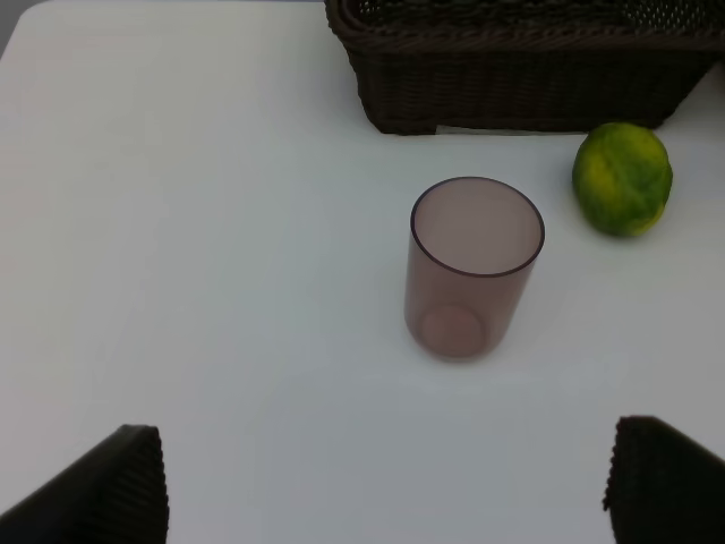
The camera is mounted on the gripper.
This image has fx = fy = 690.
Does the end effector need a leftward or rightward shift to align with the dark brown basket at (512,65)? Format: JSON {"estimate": "right"}
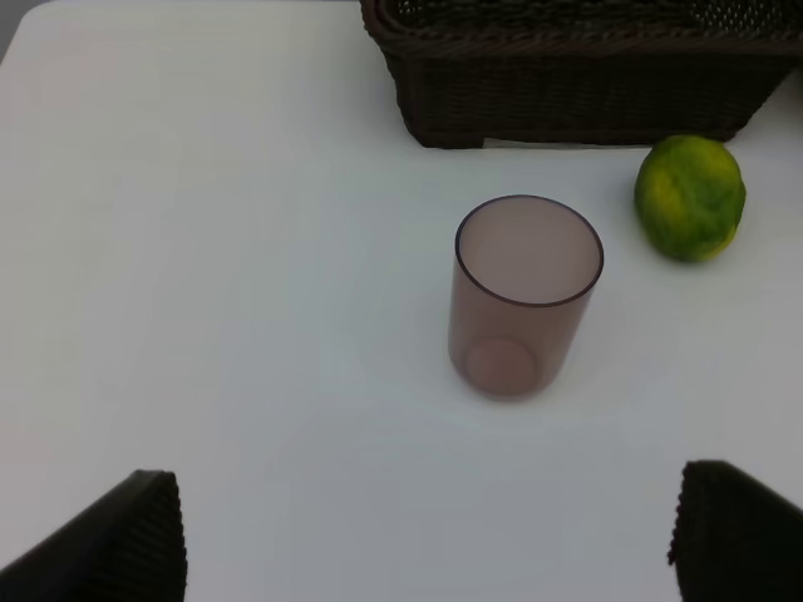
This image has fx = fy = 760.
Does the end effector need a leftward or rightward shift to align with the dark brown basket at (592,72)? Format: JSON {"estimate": "right"}
